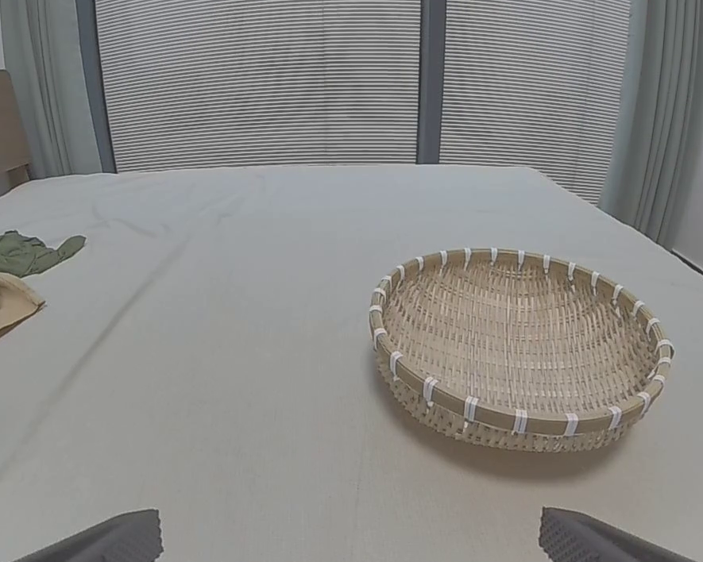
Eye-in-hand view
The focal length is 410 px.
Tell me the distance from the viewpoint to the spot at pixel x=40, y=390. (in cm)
~36.3 centimeters
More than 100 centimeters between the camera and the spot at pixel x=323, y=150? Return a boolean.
True
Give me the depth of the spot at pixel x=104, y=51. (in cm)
~151.5 centimeters
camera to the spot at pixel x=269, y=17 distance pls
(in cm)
~147.7 centimeters
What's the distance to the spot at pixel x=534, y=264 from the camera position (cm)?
~45.3 centimeters
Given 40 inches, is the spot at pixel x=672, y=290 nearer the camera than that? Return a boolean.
True
